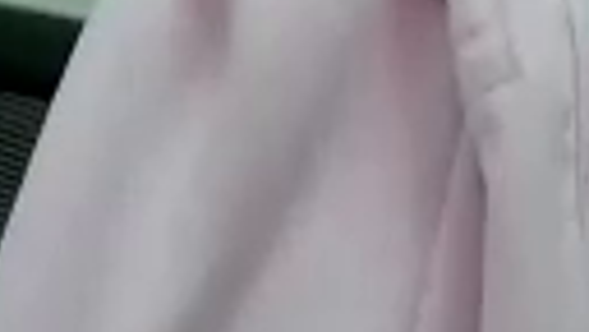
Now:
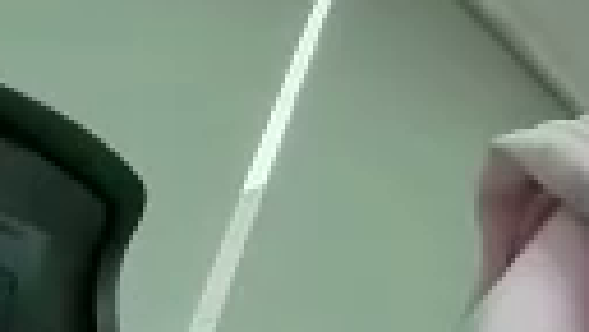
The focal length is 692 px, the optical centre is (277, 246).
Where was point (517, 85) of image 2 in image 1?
out of view
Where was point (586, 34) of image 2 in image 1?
out of view
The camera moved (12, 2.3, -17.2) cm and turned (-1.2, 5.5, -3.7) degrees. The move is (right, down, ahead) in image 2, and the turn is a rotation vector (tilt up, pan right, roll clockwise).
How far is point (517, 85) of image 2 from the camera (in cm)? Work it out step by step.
Same point in image 1: out of view, so can't triangulate
Depth by eye ≈ 277.9 cm
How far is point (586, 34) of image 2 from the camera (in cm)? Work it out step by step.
Same point in image 1: out of view, so can't triangulate
Depth by eye ≈ 269.7 cm
